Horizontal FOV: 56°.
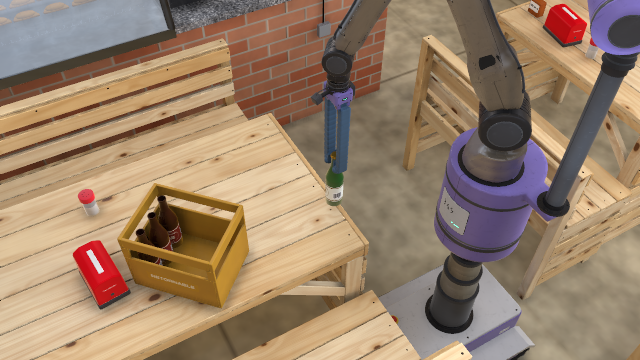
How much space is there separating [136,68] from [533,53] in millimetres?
1812

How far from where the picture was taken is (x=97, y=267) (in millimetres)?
1825

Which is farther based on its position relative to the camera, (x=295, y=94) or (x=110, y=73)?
(x=295, y=94)

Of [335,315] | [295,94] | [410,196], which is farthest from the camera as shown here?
[295,94]

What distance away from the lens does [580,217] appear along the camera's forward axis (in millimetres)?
2480

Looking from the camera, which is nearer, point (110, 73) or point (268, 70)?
point (110, 73)

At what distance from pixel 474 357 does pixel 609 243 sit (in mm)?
1065

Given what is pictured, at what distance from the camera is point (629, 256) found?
298.3 cm

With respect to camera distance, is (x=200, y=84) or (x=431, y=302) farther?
(x=200, y=84)

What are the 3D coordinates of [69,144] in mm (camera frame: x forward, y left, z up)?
(2623, 1082, 153)

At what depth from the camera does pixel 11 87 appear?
2581 mm

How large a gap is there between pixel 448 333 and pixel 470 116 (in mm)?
960

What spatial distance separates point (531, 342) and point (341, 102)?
1.498 m

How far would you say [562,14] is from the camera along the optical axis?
2760 millimetres

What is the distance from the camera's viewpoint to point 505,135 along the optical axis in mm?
1634

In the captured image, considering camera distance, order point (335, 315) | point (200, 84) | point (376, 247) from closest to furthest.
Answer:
point (335, 315), point (200, 84), point (376, 247)

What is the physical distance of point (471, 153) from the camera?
175.2cm

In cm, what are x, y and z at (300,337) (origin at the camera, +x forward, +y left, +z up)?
(211.6, 6.8, -54.9)

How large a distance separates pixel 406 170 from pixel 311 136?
23.34 inches

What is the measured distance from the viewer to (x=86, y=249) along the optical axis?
187.1cm

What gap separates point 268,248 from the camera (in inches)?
79.77

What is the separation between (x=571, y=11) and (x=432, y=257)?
1.309m

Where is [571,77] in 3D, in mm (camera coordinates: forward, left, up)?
(2703, -1120, 456)
